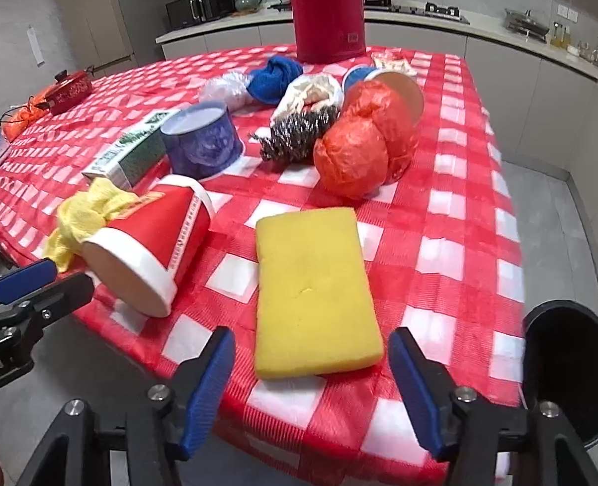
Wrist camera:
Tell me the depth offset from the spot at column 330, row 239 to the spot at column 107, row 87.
52.0 centimeters
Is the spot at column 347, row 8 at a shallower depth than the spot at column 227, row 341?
no
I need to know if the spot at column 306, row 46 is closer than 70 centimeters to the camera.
yes
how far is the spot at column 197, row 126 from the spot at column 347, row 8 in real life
36.2 centimeters
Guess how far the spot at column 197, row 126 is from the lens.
24.6 centimeters
